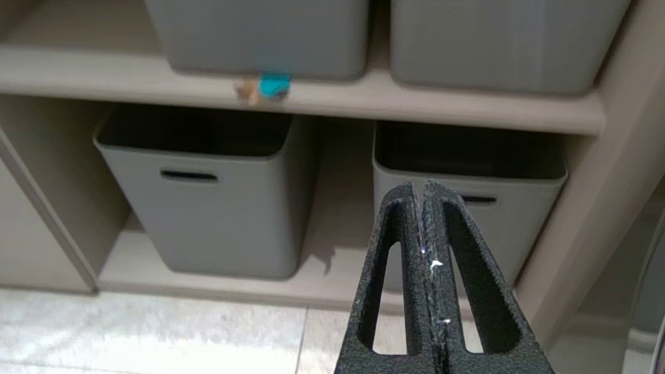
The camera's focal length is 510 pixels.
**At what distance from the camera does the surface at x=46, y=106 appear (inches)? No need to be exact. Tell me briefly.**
Roughly 29 in.

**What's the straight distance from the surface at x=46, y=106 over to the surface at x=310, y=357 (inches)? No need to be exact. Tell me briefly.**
roughly 21 in

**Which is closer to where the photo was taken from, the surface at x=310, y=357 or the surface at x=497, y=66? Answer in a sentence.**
It's the surface at x=497, y=66.

